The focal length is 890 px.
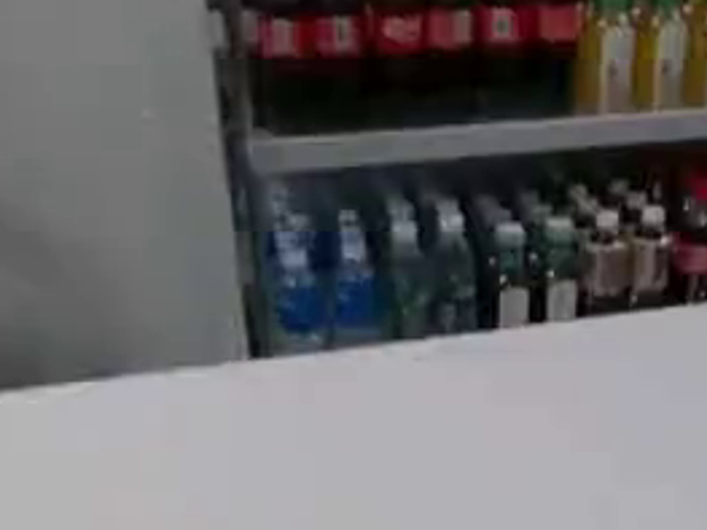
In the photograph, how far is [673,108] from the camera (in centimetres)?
119.4

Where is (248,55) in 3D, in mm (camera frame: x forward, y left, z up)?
(1180, 132, 266)

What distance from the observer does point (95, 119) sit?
5.436ft

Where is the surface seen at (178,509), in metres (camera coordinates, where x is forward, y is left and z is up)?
(0.331, 0.066, -0.092)

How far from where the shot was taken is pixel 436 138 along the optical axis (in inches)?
44.79

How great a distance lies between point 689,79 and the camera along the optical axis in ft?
3.973

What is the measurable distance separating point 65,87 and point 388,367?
136.4 centimetres

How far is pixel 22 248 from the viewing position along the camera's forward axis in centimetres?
173.1

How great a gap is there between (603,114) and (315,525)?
0.988 meters

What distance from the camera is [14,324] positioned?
178.2 centimetres

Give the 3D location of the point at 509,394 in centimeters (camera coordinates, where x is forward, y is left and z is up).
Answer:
(39.2, -7.0, -5.8)

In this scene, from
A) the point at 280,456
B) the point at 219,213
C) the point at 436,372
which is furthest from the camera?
the point at 219,213

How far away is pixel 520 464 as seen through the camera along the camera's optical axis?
34.3 centimetres

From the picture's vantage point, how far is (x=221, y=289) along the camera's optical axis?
1.799m

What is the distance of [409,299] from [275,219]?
10.31 inches

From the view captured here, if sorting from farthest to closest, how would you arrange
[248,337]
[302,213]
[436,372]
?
[302,213]
[248,337]
[436,372]

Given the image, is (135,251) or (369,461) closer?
(369,461)

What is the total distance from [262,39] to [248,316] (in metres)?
0.339

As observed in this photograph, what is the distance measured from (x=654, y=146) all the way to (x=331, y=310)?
584mm

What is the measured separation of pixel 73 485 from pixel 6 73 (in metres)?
1.422

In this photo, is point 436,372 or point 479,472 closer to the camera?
point 479,472

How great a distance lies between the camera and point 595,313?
50.72 inches

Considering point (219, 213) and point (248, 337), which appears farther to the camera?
point (219, 213)
